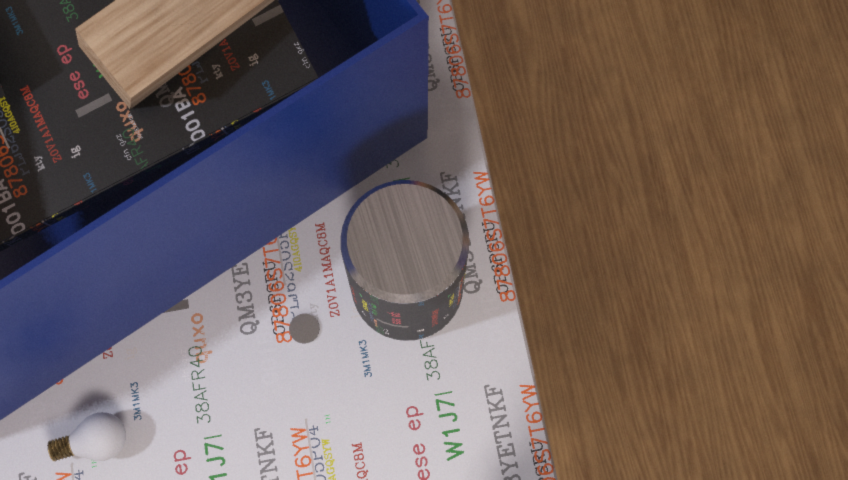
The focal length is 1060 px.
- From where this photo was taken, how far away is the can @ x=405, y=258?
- 60.1 cm
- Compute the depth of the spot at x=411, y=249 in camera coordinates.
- 60.3 cm
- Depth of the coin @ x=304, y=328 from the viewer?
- 69.9 cm
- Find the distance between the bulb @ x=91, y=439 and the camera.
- 65.0 cm
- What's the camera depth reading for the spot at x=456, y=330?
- 70.1 cm
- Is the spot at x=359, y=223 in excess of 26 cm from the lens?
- Yes
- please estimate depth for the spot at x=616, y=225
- 152.6 cm
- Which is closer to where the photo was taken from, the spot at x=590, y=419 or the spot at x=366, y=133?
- The spot at x=366, y=133
